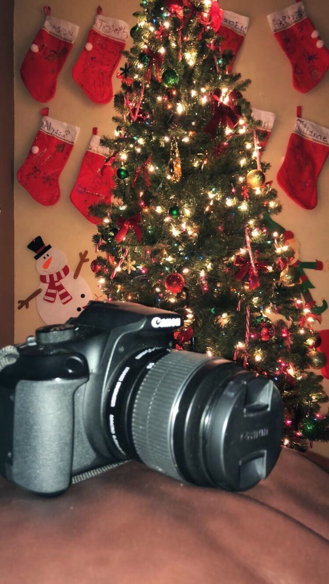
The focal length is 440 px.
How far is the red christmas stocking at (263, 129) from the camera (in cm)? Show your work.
Edge pixels: (252, 108), (262, 151)
True size: about 17.4 cm
Size in pixels = sqrt((262 - 252)^2 + (151 - 108)^2) = 44 px
Depth = focal length * true size / size in pixels = 440 * 17.4 / 44 = 174.0 cm
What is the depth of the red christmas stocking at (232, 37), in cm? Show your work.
Edge pixels: (239, 14), (229, 69)
True size: about 22.0 cm
Size in pixels = sqrt((239 - 229)^2 + (69 - 14)^2) = 56 px
Depth = focal length * true size / size in pixels = 440 * 22.0 / 56 = 172.9 cm
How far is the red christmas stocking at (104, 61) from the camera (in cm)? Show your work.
Edge pixels: (110, 17), (89, 100)
True size: about 35.2 cm
Size in pixels = sqrt((110 - 89)^2 + (100 - 17)^2) = 86 px
Depth = focal length * true size / size in pixels = 440 * 35.2 / 86 = 180.1 cm
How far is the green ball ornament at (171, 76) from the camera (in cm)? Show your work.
Edge pixels: (169, 68), (169, 88)
True size: about 4.7 cm
Size in pixels = 88 - 68 = 20 px
Depth = focal length * true size / size in pixels = 440 * 4.7 / 20 = 103.4 cm
